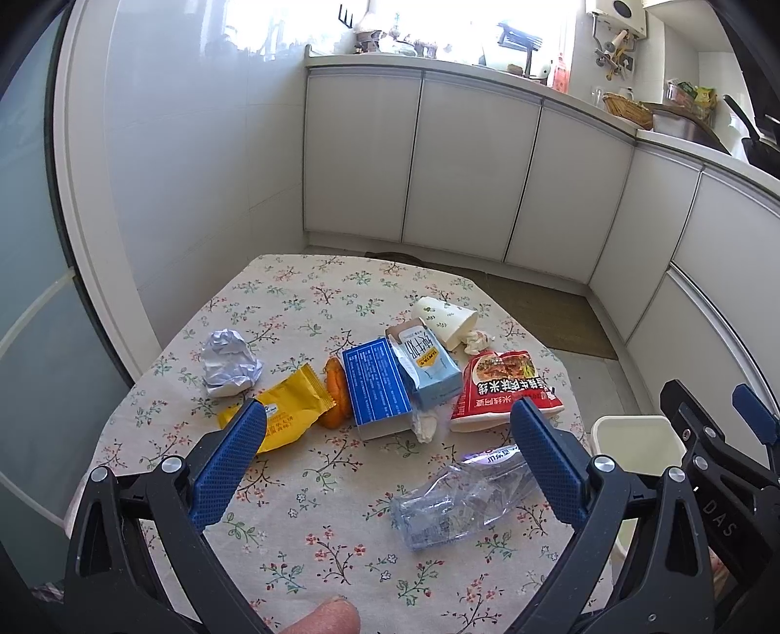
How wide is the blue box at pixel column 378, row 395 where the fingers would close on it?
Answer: Approx. 5.5 cm
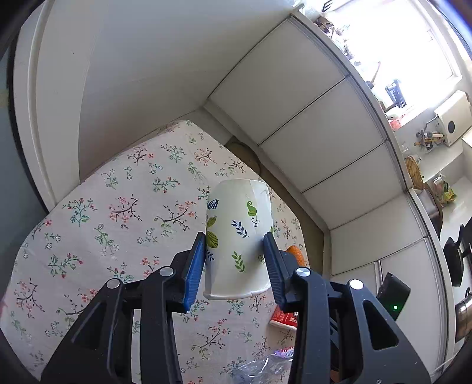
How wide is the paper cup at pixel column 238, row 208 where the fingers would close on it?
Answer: Approx. 3.6 cm
